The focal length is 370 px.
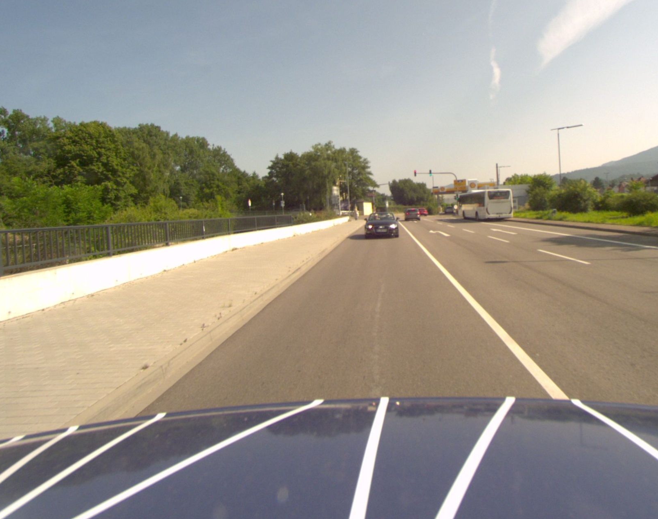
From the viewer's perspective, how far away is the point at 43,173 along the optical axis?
6193 cm

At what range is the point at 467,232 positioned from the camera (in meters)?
20.9

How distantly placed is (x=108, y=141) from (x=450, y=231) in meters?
64.5

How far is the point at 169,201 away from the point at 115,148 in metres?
40.9

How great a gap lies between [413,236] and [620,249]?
10.3 meters

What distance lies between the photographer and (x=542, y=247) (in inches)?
510

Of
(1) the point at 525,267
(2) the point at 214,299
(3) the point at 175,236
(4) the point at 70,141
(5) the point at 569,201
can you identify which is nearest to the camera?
(2) the point at 214,299

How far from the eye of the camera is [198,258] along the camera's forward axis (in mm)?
12771

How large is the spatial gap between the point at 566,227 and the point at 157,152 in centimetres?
7088

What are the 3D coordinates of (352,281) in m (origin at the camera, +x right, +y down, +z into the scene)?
(0.62, 0.50, 8.83)

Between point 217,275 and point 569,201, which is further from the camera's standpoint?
point 569,201

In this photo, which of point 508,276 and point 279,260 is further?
point 279,260

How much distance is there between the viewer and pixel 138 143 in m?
70.0

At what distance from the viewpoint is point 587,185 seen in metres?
27.8

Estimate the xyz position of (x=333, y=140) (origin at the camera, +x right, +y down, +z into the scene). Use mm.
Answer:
(1321, -25322, 77554)

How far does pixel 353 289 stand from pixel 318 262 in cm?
440

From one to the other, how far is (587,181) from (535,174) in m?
24.4

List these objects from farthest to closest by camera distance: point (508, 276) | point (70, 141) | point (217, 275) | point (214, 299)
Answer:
point (70, 141) → point (217, 275) → point (508, 276) → point (214, 299)

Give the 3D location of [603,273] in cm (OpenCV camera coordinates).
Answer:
(636, 37, 784)

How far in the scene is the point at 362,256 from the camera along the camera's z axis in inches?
518

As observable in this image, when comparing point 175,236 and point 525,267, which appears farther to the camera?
point 175,236

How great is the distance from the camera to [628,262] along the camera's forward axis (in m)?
8.86

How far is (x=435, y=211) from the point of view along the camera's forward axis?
7002 cm
